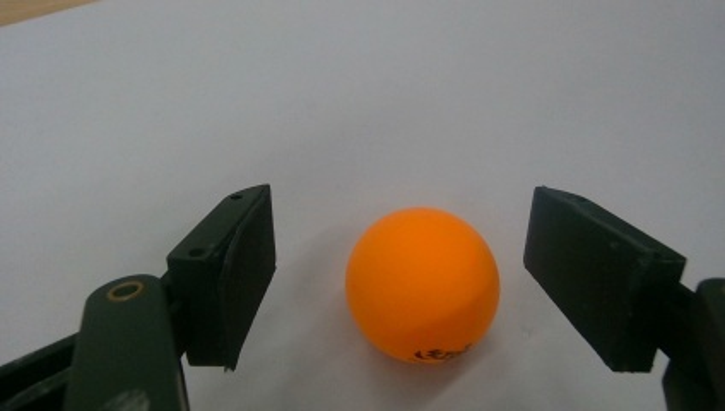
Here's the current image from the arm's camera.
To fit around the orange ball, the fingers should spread 3.7 cm.
